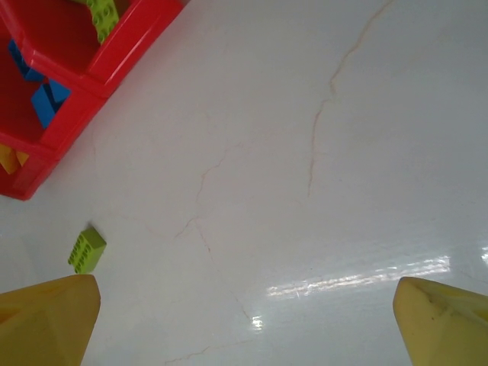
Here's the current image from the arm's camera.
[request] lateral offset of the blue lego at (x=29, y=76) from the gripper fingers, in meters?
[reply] left by 0.255 m
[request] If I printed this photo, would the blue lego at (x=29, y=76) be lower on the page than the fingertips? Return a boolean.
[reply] false
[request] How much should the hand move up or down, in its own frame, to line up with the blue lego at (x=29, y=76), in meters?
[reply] up by 0.027 m
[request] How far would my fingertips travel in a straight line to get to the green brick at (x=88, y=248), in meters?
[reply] 0.345 m
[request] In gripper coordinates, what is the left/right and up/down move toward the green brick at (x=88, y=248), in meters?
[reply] left by 0.197 m, down by 0.169 m
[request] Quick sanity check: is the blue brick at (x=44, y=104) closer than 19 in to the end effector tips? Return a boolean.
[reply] true
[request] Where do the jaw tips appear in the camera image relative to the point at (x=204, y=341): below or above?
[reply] above
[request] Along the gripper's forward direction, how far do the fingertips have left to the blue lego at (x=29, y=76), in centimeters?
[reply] 29.7 cm
